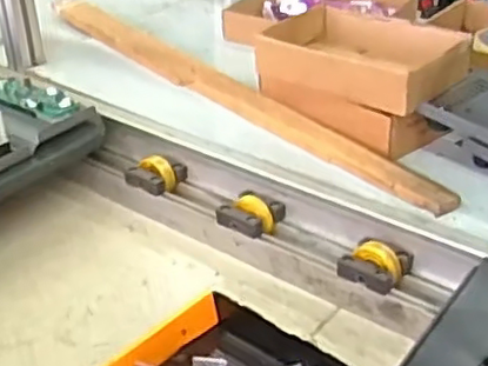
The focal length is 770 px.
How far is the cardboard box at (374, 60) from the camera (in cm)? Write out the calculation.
Edges: (255, 38), (459, 81)
Real size: about 24.1 cm
Size in pixels = sqrt((459 - 255)^2 + (81 - 38)^2) = 208 px
Depth = focal length * real size / size in pixels = 770 * 24.1 / 208 = 89.2 cm
